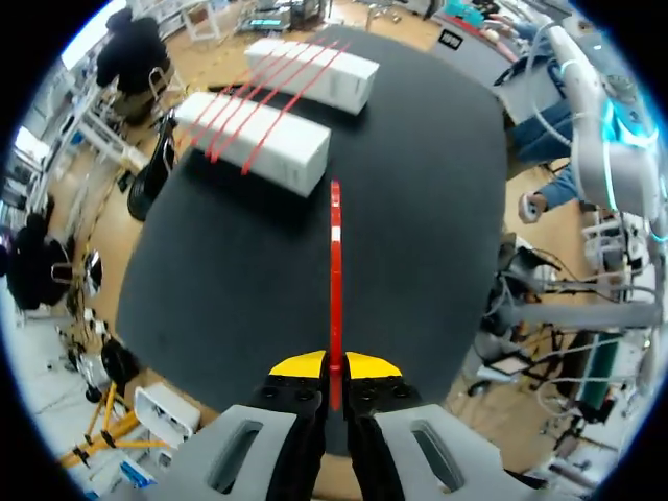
how far away is the surface at column 266, row 328 from the camera in this shot -> 31.5 cm
What's the depth of the surface at column 430, row 230 in this frame? -> 37.0 cm
What's the camera depth reading for the surface at column 425, row 165? -> 39.0 cm
Can you estimate how far the surface at column 379, row 378 is from the surface at column 430, row 230? -> 34.4 cm
